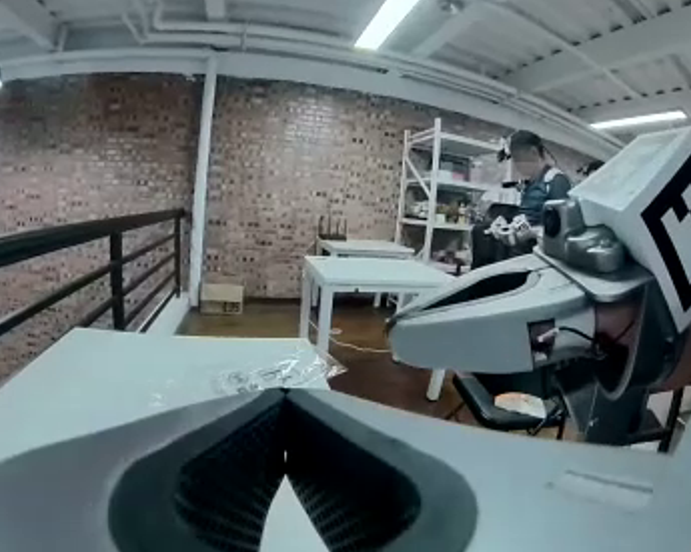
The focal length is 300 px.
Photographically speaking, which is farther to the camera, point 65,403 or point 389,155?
point 389,155

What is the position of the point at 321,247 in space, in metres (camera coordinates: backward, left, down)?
(-3.136, 0.245, -0.301)

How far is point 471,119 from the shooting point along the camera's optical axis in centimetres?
341.4

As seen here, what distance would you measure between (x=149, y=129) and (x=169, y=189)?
0.656 m

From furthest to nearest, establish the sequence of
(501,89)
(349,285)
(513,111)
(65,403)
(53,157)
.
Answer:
1. (513,111)
2. (501,89)
3. (53,157)
4. (349,285)
5. (65,403)

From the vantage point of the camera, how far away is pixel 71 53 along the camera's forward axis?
170.0 cm

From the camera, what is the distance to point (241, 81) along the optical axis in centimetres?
251.1

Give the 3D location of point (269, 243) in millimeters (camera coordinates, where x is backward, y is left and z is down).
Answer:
(-2987, 768, -333)

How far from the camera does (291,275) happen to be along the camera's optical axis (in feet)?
10.295

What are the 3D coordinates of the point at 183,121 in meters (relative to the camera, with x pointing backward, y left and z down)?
(-2.440, 1.552, -1.525)

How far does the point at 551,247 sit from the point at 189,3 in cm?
332.5

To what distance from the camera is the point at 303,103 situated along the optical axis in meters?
2.759

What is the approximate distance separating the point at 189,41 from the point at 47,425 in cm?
298.8

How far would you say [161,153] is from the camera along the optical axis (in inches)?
96.22

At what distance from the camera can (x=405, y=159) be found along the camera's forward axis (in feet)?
10.287

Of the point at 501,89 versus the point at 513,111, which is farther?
the point at 513,111

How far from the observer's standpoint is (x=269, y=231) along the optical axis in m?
2.959

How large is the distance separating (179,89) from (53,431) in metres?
3.162

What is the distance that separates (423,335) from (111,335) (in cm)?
74.6

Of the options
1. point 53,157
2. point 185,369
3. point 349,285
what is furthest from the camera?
point 53,157

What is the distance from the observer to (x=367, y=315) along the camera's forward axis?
3.173 metres

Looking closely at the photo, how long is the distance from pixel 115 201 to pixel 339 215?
2338 millimetres

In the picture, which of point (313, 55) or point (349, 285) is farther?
point (313, 55)
